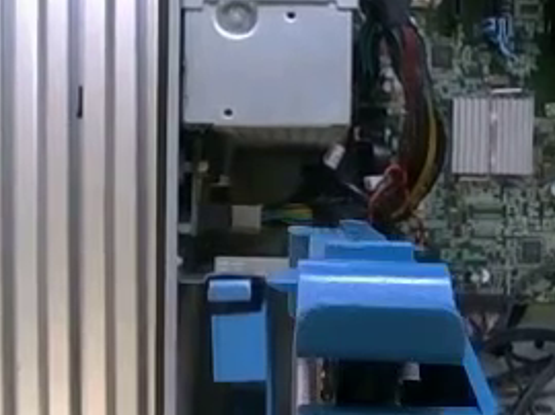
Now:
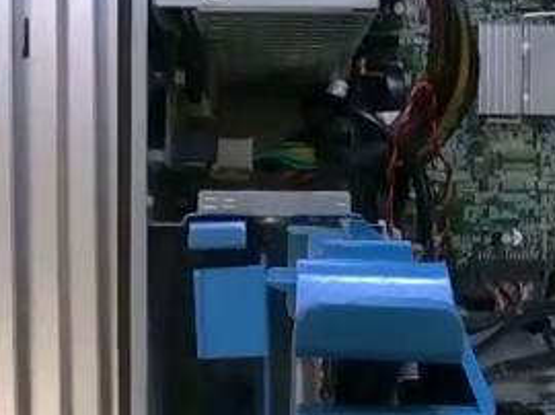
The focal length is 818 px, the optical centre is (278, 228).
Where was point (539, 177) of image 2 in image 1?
[505, 226]
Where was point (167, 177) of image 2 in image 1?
[193, 244]
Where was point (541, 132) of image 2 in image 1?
[507, 188]
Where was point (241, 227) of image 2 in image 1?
[247, 285]
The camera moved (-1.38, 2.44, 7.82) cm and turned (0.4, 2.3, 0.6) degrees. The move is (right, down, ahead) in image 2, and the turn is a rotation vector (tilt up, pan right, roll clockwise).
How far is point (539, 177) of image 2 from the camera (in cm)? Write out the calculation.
Match in image 1: (505, 226)
Lens distortion: small
Without the rotation = (505, 226) rotated by (-0.4, -2.3, -0.6) degrees = (470, 230)
Disparity in x = 470 - 539 = -69 px
Pixels from centre = 470 - 278 = 192 px
Depth = (focal length * move right - pixels from centre * move ahead) / disparity = (818 * (-1.38) - 192 * 7.82) / (-69) = (-1128.84 - 1501.44) / (-69) = -2630.28 / (-69) = 38.1 cm
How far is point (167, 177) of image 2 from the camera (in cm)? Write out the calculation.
Match in image 1: (193, 244)
Lens distortion: small
Without the rotation = (193, 244) rotated by (-0.4, -2.3, -0.6) degrees = (160, 251)
Disparity in y = 251 - 177 = 74 px
Pixels from centre = 251 - 228 = 23 px
Depth = (focal length * move down - pixels from centre * move ahead) / disparity = (818 * 2.44 - 23 * 7.82) / 74 = (1995.92 - 179.86) / 74 = 1816.06 / 74 = 24.5 cm
